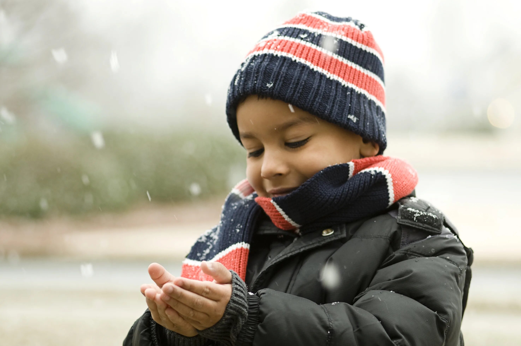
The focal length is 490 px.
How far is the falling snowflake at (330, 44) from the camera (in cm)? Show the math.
Edge pixels: (320, 39), (338, 47)
Physical size ≈ 7.1 cm
Size in the image = √((338 - 320)² + (47 - 39)²) = 20 px
Distance from the camera = focal length × physical size / size in the image = 490 × 7.1 / 20 = 173.9 cm
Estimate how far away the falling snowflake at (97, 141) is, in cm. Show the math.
Edge pixels: (94, 131), (100, 148)
Physical size ≈ 37.6 cm
Size in the image = √((100 - 94)² + (148 - 131)²) = 18 px
Distance from the camera = focal length × physical size / size in the image = 490 × 37.6 / 18 = 1023.6 cm
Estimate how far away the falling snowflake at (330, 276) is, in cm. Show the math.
Edge pixels: (330, 262), (330, 290)
Physical size ≈ 7.9 cm
Size in the image = 290 - 262 = 28 px
Distance from the camera = focal length × physical size / size in the image = 490 × 7.9 / 28 = 138.2 cm
